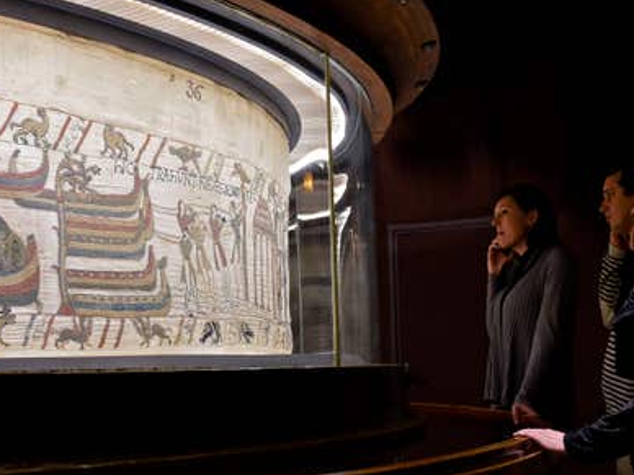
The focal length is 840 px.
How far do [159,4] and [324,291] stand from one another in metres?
1.06

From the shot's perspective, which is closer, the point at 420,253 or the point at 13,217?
the point at 13,217

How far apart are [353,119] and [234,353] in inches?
43.8

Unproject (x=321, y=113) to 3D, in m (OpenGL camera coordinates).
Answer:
(0.01, 0.41, -2.82)

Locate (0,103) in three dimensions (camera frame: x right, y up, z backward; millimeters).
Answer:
(-751, 317, -2005)

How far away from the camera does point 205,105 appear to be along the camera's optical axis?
2.46 metres

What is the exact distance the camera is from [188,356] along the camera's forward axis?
2.20m

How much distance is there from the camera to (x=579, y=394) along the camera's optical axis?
17.5 feet

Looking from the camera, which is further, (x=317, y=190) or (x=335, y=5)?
(x=317, y=190)

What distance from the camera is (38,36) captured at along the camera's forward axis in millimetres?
2093

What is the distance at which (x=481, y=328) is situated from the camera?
5.90 m

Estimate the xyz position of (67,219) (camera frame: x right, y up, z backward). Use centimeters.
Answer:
(-62, 4, -207)

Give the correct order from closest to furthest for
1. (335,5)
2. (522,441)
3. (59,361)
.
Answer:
(522,441)
(59,361)
(335,5)

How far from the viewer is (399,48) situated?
2.91 meters

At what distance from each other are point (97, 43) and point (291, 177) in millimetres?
977

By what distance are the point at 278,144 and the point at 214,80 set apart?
44 cm

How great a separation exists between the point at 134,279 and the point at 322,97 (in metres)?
0.97

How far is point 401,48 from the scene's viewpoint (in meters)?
2.91

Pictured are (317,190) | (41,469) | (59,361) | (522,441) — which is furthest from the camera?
(317,190)

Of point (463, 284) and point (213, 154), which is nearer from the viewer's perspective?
point (213, 154)

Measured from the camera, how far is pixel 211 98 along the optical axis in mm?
2485

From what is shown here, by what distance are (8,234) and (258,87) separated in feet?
3.34

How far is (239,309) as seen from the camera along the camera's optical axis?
2522 millimetres
